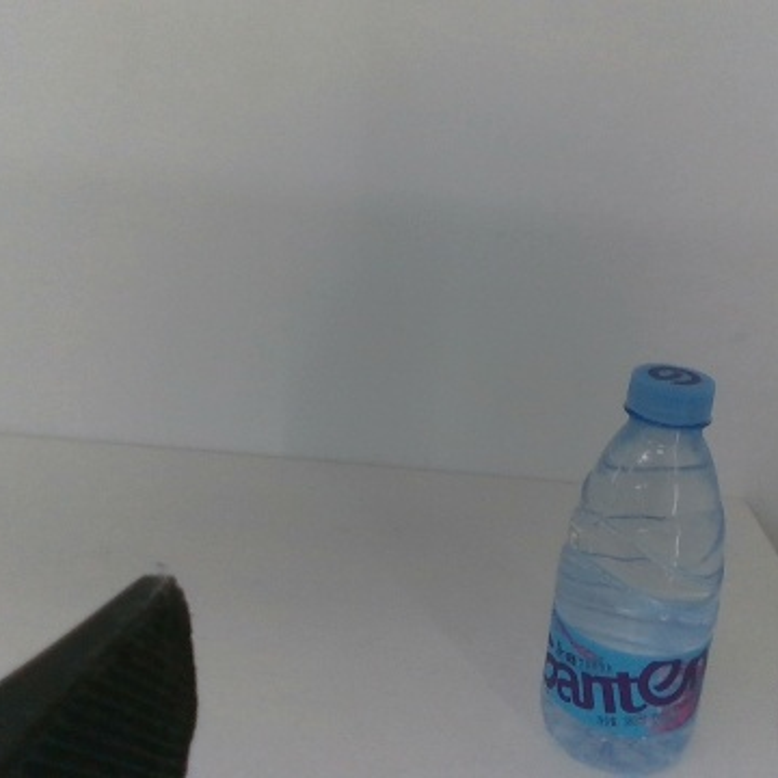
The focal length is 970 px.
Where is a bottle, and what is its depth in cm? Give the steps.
Location: (640, 573)
Opposite edges: (560, 556), (720, 580)
Apparent size = sqrt((720 - 560)**2 + (580 - 556)**2) = 162 px
Actual size ~ 6.4 cm
Distance from the camera = focal length * actual size / apparent size = 970 * 6.4 / 162 = 38.3 cm
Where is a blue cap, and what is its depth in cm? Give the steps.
Location: (668, 390)
Opposite edges: (630, 389), (711, 402)
Apparent size = sqrt((711 - 630)**2 + (402 - 389)**2) = 82 px
Actual size ~ 3.0 cm
Distance from the camera = focal length * actual size / apparent size = 970 * 3.0 / 82 = 35.5 cm
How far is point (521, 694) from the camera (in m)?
0.45
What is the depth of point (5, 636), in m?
0.45
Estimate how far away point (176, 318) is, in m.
0.62
